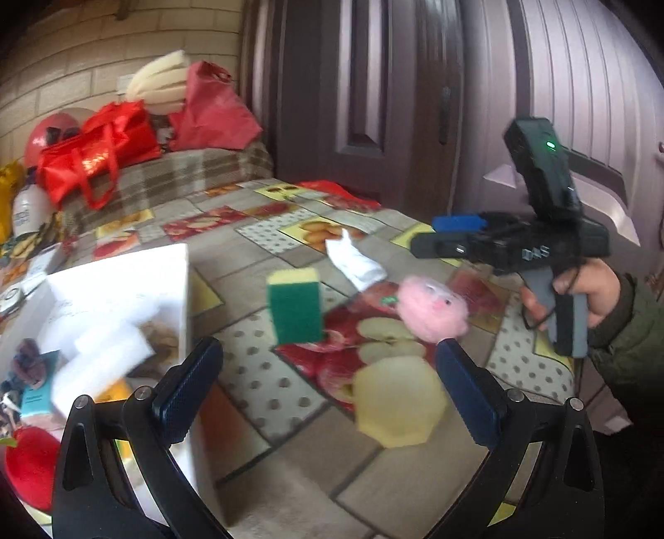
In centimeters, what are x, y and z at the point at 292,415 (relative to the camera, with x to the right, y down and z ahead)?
(-2.5, 9.9, 15.5)

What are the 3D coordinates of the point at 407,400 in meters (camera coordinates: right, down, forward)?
(0.050, 0.082, 0.142)

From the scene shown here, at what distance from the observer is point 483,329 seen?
0.230 meters

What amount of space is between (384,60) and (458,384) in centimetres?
90.2

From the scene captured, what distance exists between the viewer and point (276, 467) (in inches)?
4.75

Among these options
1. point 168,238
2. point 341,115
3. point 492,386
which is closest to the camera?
point 492,386

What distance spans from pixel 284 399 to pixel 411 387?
0.088 metres

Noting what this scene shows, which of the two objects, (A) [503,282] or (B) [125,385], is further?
(A) [503,282]

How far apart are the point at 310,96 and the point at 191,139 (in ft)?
1.563

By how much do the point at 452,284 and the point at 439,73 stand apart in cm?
50.0

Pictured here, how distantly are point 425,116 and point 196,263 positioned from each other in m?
0.569

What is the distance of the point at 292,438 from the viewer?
13.9 cm

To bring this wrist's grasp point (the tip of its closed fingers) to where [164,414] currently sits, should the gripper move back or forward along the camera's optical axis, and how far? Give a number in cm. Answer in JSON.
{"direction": "back", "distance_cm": 7.3}

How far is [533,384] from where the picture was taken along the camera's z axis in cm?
16.0

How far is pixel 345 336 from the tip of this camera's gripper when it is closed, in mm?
97

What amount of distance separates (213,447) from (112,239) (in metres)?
0.495

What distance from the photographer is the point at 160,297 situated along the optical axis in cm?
24.9

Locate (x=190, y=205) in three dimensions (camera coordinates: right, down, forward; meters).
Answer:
(-0.340, -0.162, 0.550)

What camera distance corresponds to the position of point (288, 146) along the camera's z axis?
0.860m

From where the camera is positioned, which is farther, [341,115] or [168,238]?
[341,115]

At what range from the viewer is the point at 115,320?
0.205 m

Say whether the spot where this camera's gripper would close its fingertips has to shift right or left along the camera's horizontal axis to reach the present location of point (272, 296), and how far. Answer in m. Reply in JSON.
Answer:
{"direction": "left", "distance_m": 0.042}

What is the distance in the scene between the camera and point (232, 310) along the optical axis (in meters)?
0.247

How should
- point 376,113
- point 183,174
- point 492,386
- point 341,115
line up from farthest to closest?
1. point 341,115
2. point 376,113
3. point 183,174
4. point 492,386

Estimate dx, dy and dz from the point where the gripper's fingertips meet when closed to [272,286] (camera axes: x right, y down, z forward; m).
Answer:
(-0.041, -0.023, 0.058)

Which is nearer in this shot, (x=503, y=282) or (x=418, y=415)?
(x=418, y=415)

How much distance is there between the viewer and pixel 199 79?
1.777 ft
